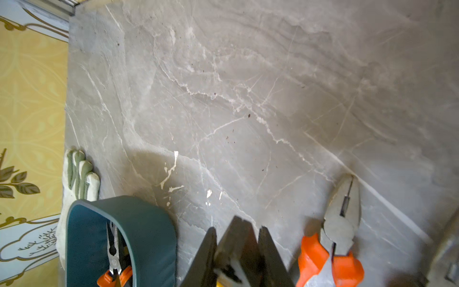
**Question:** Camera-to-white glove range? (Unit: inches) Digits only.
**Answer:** 12.6

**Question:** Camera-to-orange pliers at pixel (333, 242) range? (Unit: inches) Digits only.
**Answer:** 5.1

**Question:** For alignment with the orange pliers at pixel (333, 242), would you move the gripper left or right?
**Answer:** right

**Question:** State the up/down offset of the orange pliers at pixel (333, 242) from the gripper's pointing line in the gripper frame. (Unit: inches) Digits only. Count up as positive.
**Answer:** -1.4

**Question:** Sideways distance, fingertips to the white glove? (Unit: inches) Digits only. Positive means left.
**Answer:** 12.1

